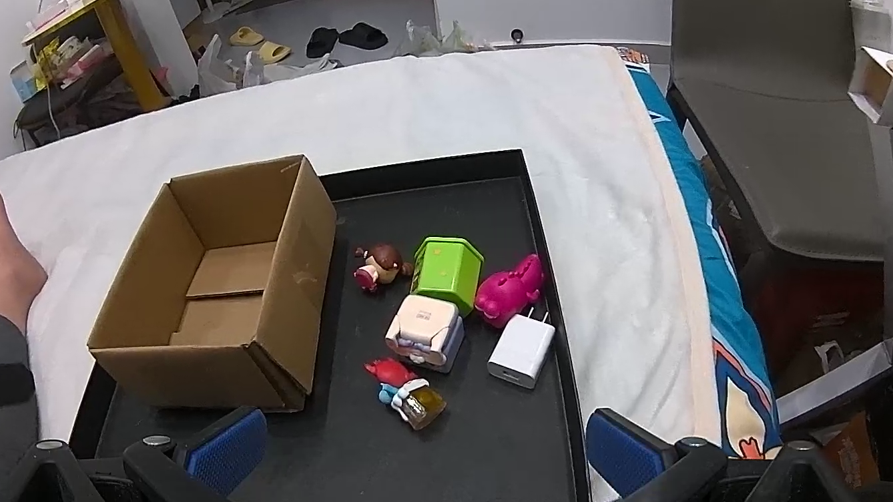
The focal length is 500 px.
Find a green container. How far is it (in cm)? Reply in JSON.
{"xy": [449, 264], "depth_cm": 35.9}
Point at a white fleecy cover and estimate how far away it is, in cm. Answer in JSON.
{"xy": [564, 105], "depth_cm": 54.7}
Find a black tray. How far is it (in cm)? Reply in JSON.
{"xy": [501, 463], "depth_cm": 31.0}
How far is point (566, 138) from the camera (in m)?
0.508
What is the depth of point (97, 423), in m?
0.358
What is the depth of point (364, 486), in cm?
31.3
